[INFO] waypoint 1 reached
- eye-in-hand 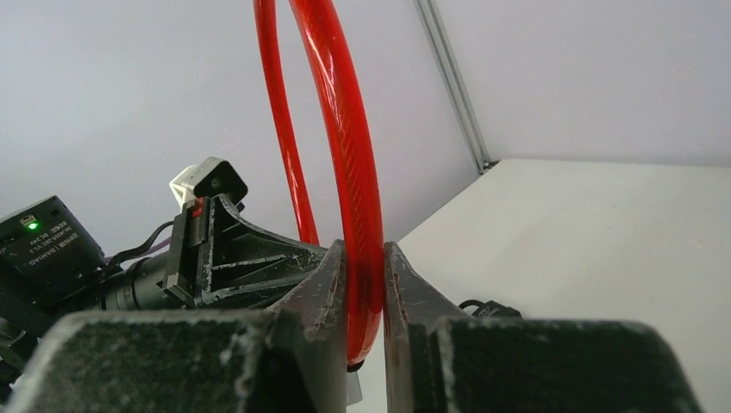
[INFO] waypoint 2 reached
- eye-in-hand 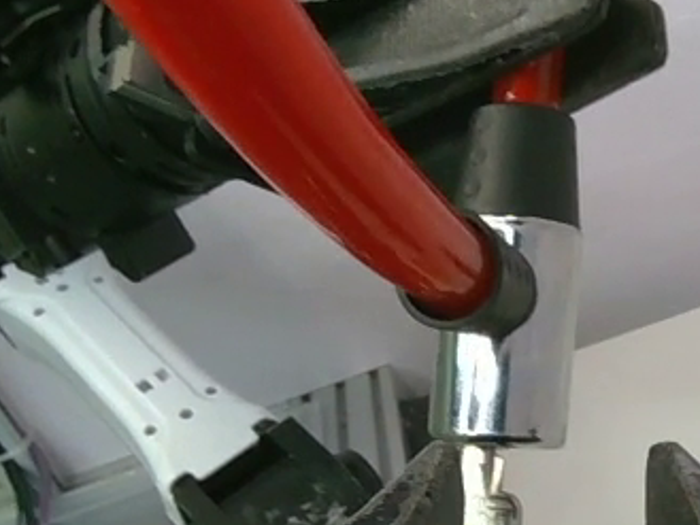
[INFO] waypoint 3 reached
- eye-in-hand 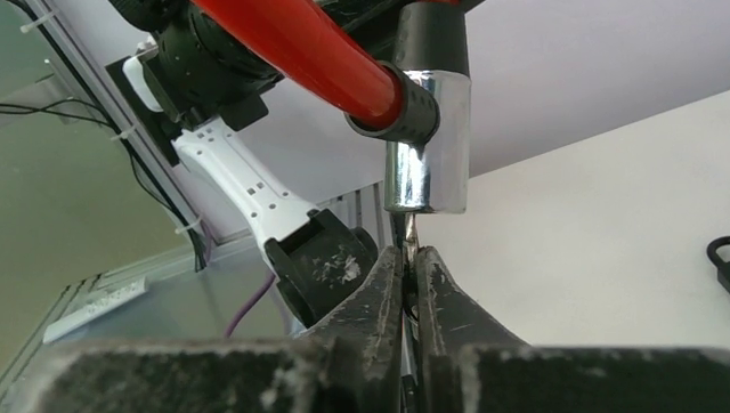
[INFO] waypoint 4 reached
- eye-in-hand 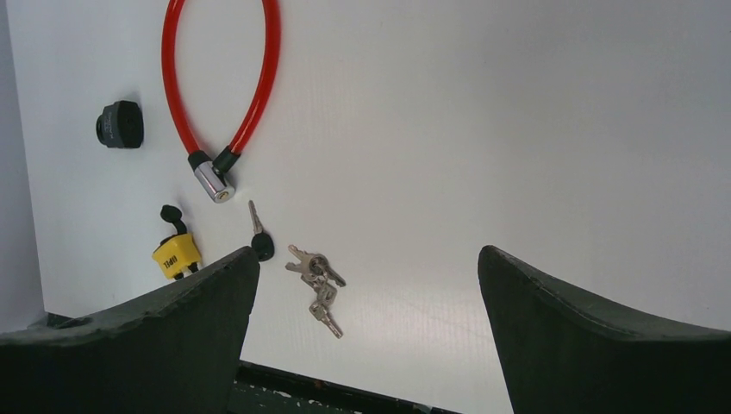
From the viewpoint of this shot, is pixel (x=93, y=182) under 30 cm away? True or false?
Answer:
false
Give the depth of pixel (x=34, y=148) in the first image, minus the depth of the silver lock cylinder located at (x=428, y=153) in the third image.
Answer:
40.4 cm
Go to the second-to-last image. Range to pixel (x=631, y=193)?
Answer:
approximately 52.5 cm
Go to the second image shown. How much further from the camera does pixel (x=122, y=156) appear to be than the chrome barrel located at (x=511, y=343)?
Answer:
approximately 12.6 cm
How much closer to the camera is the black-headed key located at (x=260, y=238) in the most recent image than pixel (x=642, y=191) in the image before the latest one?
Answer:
14.9 cm
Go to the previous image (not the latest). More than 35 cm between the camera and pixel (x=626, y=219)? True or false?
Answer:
true
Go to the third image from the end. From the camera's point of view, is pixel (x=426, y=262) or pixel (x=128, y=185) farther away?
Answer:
pixel (x=128, y=185)
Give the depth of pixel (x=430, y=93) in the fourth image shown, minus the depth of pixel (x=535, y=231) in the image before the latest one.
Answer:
-25.7 cm
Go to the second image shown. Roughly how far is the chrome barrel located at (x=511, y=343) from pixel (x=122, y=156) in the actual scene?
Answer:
approximately 15.7 cm
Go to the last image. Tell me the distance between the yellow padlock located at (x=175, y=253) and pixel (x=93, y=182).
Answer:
approximately 23.2 cm
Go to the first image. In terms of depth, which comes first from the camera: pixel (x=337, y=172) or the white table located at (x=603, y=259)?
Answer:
pixel (x=337, y=172)
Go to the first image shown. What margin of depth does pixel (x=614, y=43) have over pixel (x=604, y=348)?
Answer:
approximately 54.0 cm
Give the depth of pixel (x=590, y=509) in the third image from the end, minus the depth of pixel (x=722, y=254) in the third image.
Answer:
12.2 cm
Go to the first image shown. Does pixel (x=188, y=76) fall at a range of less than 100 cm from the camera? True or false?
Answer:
true
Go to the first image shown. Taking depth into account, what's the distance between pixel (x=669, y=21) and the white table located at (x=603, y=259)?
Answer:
approximately 34.2 cm
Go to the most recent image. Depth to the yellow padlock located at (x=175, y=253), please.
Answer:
approximately 40.7 cm
